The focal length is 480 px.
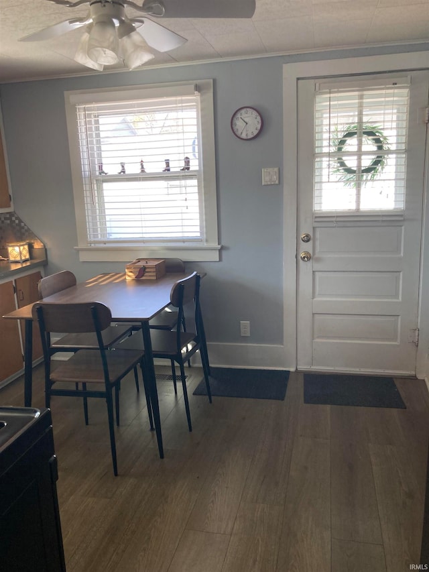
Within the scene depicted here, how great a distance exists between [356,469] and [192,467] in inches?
32.6

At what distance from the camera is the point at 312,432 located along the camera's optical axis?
9.01ft

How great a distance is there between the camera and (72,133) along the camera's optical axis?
12.1 feet

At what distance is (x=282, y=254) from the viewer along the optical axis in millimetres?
3494

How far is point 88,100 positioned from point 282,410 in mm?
2617

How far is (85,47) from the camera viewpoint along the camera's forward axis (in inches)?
73.1

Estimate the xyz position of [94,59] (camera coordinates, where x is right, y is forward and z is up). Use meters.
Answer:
(-0.46, 1.83, 0.87)

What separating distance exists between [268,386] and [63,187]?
2.22m

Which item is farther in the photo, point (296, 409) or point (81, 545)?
point (296, 409)

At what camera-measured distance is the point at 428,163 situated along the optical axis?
10.3ft

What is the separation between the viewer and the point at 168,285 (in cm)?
316

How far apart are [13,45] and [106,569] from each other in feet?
9.28

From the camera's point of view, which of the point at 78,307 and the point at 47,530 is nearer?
the point at 47,530

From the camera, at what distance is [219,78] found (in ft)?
11.0

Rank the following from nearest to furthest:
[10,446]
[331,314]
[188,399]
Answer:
[10,446]
[188,399]
[331,314]

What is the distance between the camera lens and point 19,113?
374cm

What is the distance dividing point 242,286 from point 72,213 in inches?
58.6

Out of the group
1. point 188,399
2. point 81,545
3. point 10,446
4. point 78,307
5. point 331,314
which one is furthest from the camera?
point 331,314

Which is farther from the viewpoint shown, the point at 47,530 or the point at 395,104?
the point at 395,104

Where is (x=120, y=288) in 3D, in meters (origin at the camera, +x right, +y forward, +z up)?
(-0.62, 3.17, -0.01)

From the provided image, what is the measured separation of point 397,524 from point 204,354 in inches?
66.1

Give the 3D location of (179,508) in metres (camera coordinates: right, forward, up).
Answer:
(-0.16, 2.16, -1.01)

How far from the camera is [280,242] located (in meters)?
3.48
